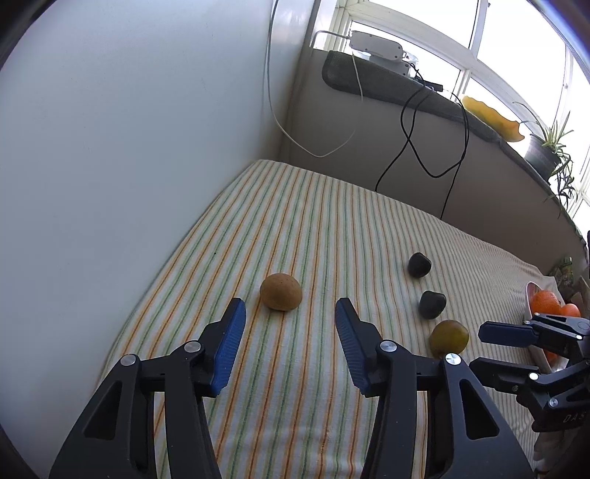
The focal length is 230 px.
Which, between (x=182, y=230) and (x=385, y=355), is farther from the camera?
(x=182, y=230)

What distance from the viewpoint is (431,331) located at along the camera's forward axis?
156 mm

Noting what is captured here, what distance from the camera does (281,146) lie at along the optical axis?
0.46 meters

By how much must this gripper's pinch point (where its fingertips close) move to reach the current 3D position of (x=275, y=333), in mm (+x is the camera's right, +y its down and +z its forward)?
(-9, 21, 5)

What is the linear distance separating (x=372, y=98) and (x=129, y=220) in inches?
17.39

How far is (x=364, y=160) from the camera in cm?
43.6

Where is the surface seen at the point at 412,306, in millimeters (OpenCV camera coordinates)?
(107, 53, 173)

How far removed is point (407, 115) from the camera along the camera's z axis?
34.5 centimetres

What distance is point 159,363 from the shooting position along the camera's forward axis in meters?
0.07

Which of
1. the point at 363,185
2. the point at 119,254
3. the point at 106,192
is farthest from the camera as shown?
the point at 363,185

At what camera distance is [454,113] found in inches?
12.41

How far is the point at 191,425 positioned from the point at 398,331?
156mm

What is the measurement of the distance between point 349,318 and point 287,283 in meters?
0.06

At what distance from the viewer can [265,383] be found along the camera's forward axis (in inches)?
4.37

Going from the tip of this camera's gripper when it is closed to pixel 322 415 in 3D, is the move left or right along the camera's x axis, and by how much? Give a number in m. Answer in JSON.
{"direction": "right", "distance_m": 0.018}

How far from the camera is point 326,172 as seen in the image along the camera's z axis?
47.4 cm

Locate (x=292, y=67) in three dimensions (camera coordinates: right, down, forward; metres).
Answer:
(0.003, -0.309, 0.305)

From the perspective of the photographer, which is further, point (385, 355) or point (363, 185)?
point (363, 185)

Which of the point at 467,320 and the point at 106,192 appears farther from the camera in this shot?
the point at 467,320

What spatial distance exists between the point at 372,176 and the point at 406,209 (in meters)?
0.20

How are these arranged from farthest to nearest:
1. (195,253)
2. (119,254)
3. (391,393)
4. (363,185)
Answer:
1. (363,185)
2. (195,253)
3. (119,254)
4. (391,393)

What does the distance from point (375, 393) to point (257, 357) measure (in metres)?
0.08

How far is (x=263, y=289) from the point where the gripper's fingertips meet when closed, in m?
0.02

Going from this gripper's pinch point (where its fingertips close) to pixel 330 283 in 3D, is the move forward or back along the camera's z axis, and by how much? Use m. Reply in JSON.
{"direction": "forward", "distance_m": 0.043}

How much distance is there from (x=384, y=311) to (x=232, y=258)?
12.6cm

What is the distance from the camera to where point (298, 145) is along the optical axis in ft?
1.46

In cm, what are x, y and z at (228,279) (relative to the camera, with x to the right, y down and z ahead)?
(-4.5, 2.4, 15.8)
